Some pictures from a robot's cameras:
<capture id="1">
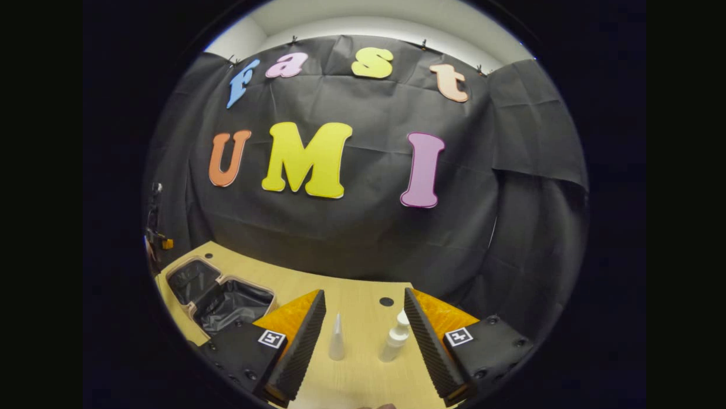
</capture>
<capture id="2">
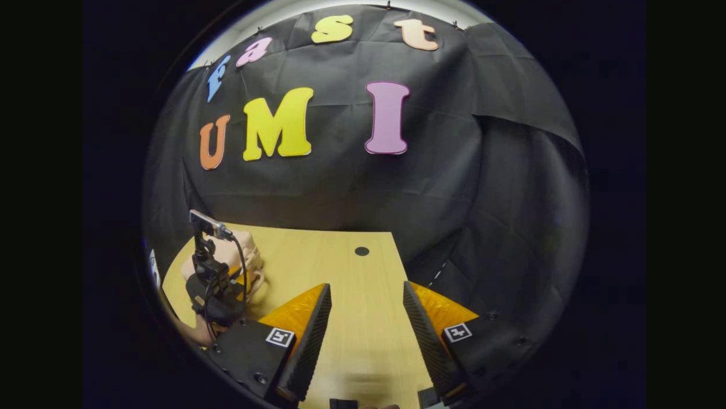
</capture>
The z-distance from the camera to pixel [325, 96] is 67.3 cm.
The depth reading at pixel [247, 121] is 69.4 cm.
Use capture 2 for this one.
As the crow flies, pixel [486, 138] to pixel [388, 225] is 70.1 cm.
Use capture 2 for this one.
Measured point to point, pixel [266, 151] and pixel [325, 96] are 37.1 cm apart.
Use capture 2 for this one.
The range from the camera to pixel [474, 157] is 79.6 cm.
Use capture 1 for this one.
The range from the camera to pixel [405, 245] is 81.6 cm.
